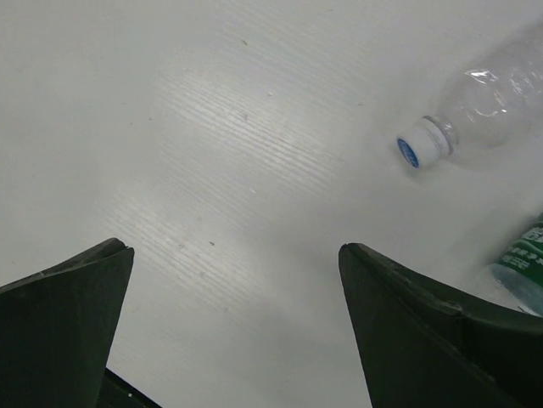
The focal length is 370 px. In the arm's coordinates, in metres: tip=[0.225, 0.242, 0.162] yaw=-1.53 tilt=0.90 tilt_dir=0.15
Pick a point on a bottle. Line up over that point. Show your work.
Bottle: pixel (540, 71)
Spot straight below the gripper: (262, 227)
Offset right in the image ~ 0.179 m
Offset up in the image ~ 0.104 m
Image right, in the arm's axes = (cos(yaw), sin(yaw)) = (cos(-1.53), sin(-1.53)) = (0.041, -0.999)
Image up, in the arm's axes = (-sin(yaw), cos(yaw)) = (0.999, 0.041)
Move = offset right * image right + offset up * image up = 0.179 * (0.041, -0.999) + 0.104 * (0.999, 0.041) = (0.111, -0.175) m
Goal = tip + move = (0.225, 0.242) + (0.111, -0.175) = (0.336, 0.067) m
Length of the move = sqrt(0.111**2 + (-0.175)**2) = 0.207 m
Lined up already (within 0.02 m)? 0.207 >= 0.02, so no
